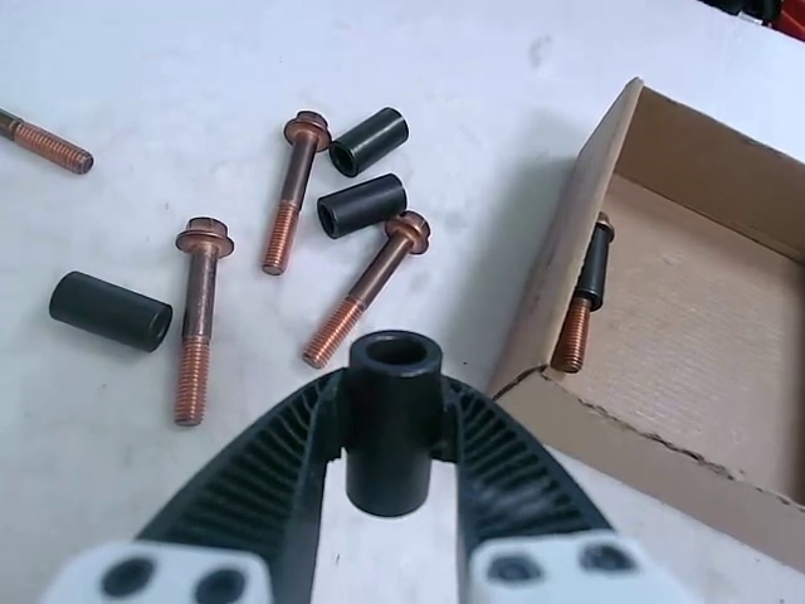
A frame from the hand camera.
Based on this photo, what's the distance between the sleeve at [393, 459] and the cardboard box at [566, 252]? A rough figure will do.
It's about 0.12 m.
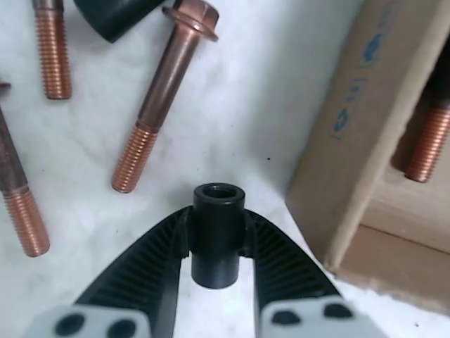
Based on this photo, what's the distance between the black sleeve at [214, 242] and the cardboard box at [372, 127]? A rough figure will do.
It's about 0.07 m.
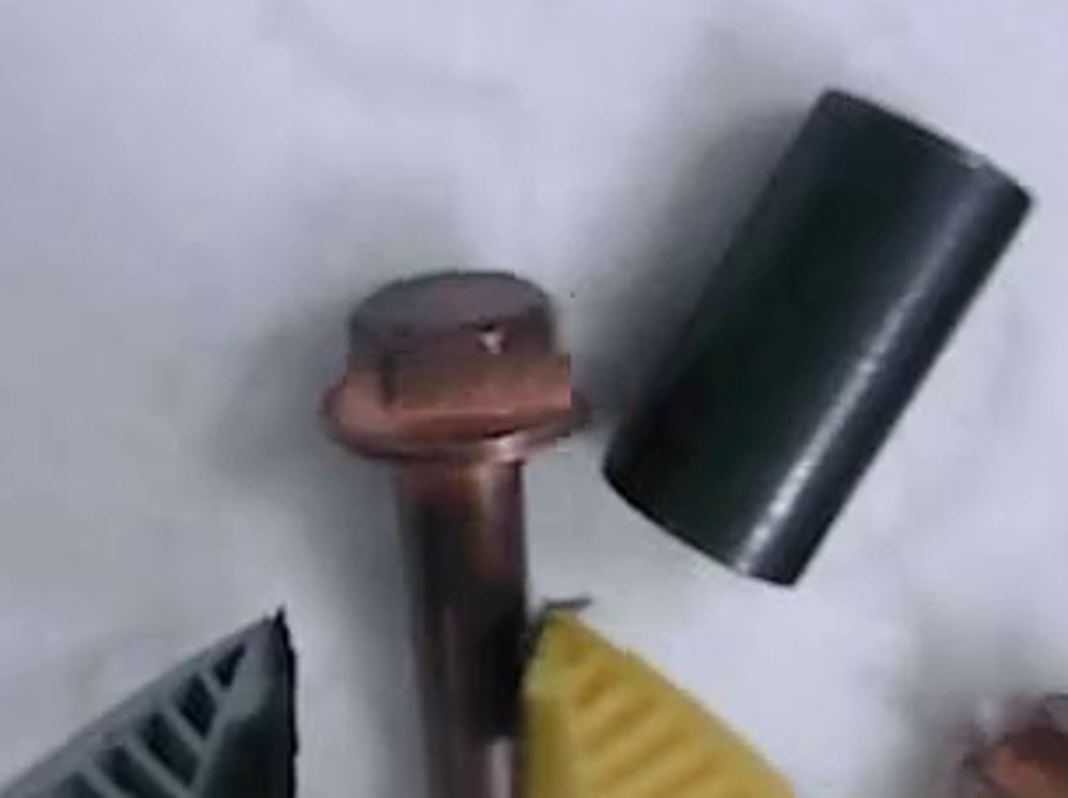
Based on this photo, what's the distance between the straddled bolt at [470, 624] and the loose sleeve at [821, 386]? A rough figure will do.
It's about 0.04 m.
